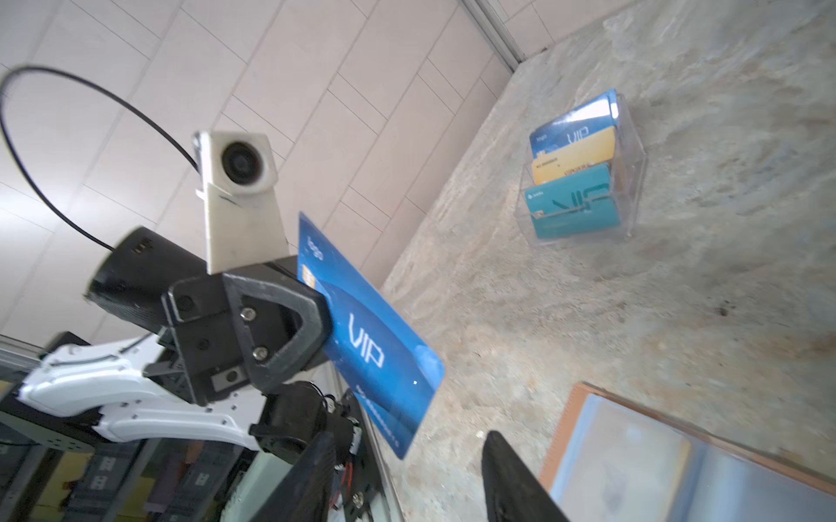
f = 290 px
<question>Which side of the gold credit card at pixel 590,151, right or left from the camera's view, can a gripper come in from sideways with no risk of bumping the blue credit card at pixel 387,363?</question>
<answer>right</answer>
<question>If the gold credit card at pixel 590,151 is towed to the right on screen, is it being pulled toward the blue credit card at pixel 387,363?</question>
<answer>no</answer>
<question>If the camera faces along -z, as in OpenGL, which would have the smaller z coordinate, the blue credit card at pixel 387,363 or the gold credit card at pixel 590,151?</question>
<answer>the gold credit card</answer>
